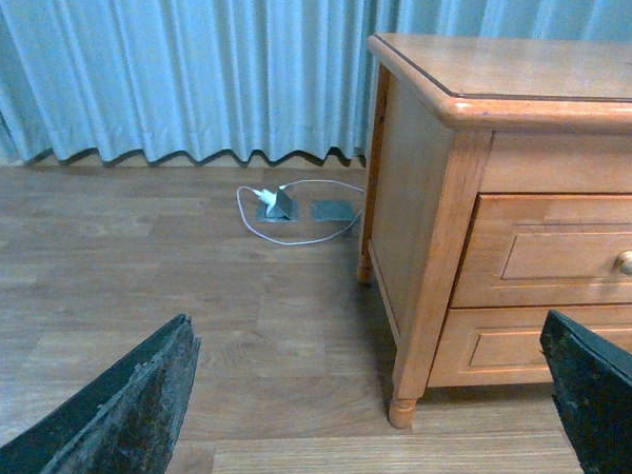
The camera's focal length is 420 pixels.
The camera is separated from the spot at (527, 333) by 0.530 metres.
Comparing how far the spot at (605, 147) and the spot at (86, 241) are from the camera, the farther is the spot at (86, 241).
Relative to the camera, the spot at (182, 54) is deeper than the spot at (264, 267) by 0.288 metres.
The spot at (527, 333) and the spot at (264, 267) are 0.632 metres apart.
distance from the spot at (605, 147) to the spot at (568, 314) is roughly 0.224 metres
In this image, the depth of the spot at (165, 316) is roughly 0.870 metres.
Seen from the camera, the spot at (568, 314) lies at a depth of 0.516 metres.
